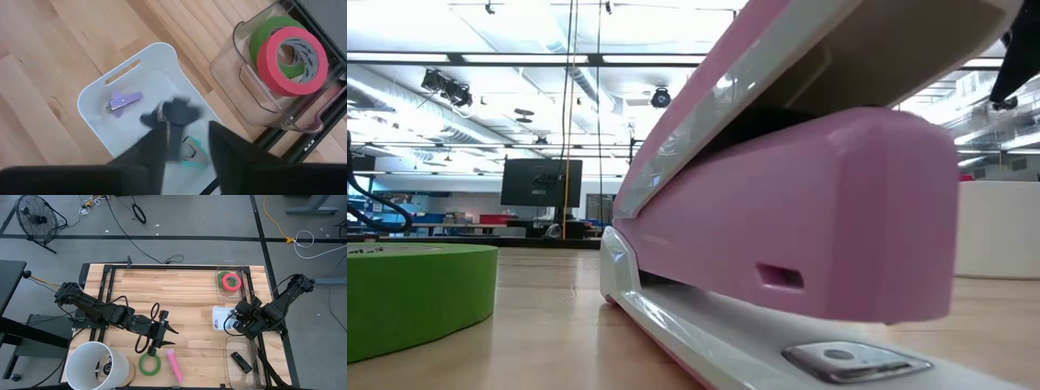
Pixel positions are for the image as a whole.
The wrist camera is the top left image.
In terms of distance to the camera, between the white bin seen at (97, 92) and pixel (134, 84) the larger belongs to pixel (134, 84).
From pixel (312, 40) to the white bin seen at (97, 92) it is 37 cm.
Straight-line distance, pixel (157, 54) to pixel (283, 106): 26 cm.
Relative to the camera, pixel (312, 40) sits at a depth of 31 cm.
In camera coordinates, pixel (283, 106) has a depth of 34 cm.
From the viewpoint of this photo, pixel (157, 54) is 25 cm away.
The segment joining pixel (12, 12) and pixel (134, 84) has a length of 23 cm.
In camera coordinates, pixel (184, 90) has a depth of 28 cm.
